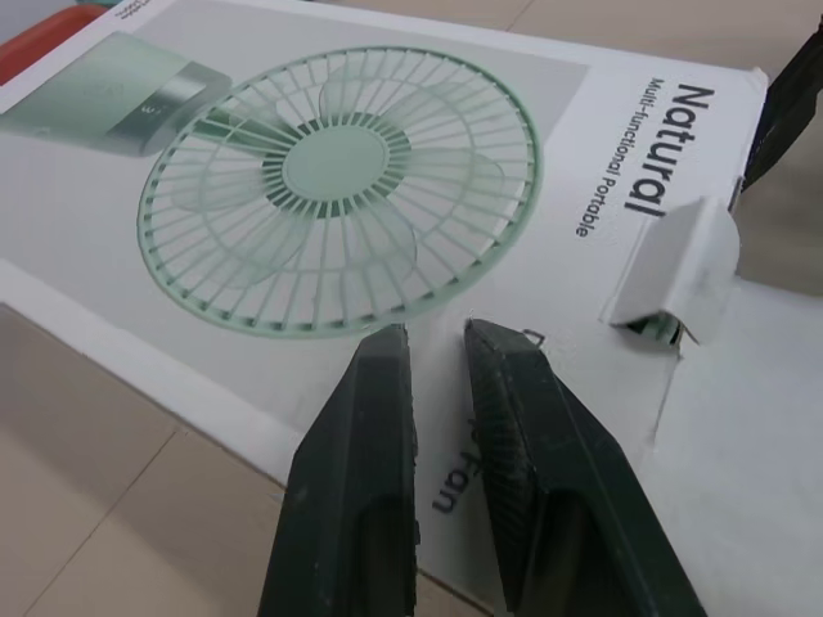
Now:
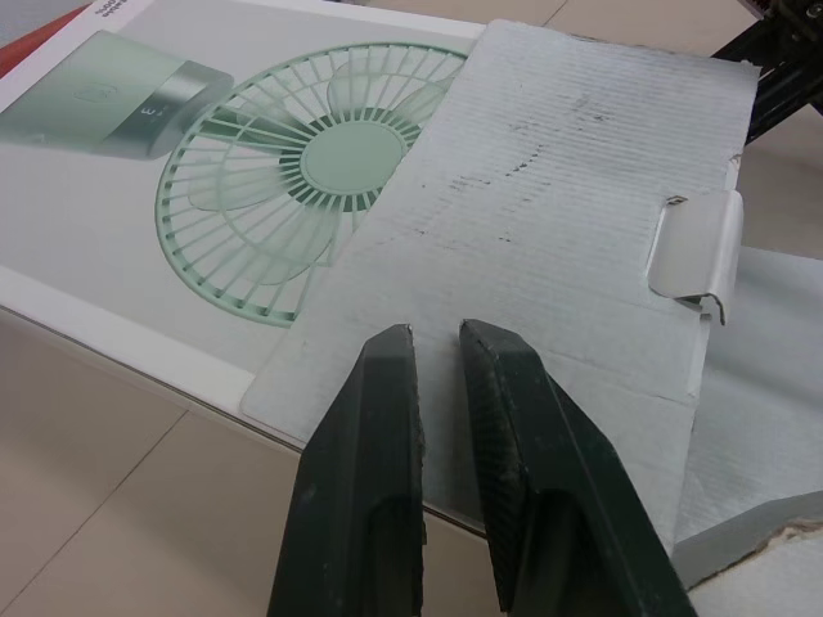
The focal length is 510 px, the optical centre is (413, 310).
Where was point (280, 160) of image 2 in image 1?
[264, 162]
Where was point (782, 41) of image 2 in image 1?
moved
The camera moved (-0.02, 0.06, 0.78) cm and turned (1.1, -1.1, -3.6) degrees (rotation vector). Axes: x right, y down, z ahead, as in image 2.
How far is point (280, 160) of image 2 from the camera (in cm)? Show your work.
In image 1: (264, 162)
Lens distortion: small
Corrected for the turn = (264, 162) rotated by (-1.1, 1.1, 3.6) degrees = (285, 165)
Parallax in x = 285 - 280 = 5 px, too small to triangulate
Depth: about 13.7 cm
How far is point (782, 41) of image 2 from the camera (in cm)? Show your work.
In image 1: it moved, so can't triangulate
Depth: about 13.6 cm
